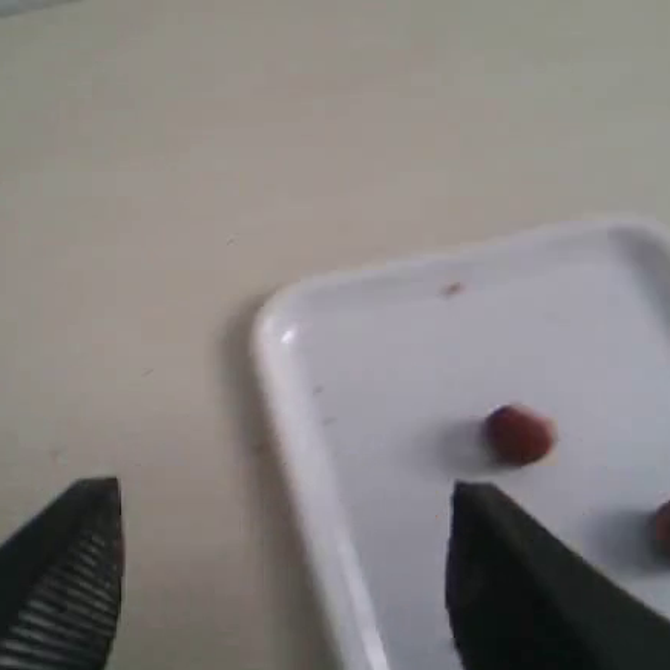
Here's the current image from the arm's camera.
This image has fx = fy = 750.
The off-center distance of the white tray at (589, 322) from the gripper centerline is 14 centimetres to the right.
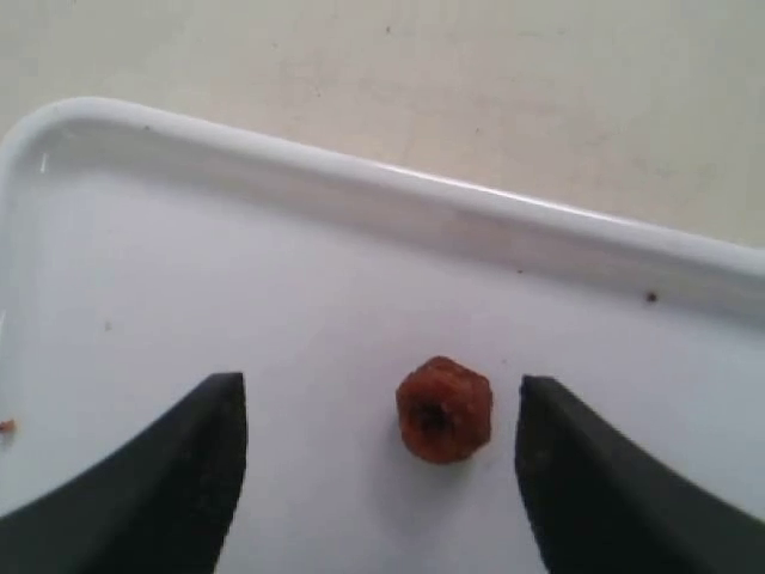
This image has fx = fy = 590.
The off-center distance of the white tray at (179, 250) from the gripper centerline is 6 centimetres to the left.
